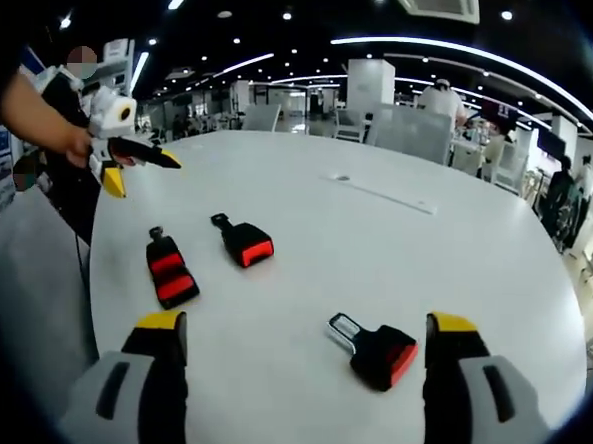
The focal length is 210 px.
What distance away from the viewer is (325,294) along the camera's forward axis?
0.227 metres

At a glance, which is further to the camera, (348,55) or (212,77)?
(212,77)

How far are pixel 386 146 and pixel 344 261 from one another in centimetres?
92.4

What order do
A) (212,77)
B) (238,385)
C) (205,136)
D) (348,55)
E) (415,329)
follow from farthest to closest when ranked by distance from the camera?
(212,77) → (348,55) → (205,136) → (415,329) → (238,385)

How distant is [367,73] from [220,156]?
16.835 feet

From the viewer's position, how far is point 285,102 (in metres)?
5.978

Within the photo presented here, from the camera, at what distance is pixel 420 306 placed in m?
0.202

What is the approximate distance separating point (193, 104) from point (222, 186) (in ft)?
23.641

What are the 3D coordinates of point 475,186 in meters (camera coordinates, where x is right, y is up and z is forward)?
(0.712, 0.142, 0.606)

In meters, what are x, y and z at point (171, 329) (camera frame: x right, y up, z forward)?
(-0.058, -0.050, 0.076)

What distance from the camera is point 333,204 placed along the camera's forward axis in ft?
1.379

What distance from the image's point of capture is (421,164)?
2.532 feet

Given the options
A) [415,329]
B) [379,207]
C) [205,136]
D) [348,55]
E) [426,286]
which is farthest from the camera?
[348,55]

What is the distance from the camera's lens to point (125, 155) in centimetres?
24.1

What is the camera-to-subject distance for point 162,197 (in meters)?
0.465

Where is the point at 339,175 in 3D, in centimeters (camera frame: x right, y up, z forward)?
(12.1, 13.1, 57.6)

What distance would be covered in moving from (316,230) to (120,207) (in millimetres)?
520

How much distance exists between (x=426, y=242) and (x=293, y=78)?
7561mm

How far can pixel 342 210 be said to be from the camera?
401 mm

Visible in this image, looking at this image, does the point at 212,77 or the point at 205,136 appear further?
the point at 212,77

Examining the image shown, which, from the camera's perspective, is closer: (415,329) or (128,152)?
(415,329)

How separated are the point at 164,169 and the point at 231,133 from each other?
0.939m

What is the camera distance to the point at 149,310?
0.189 metres
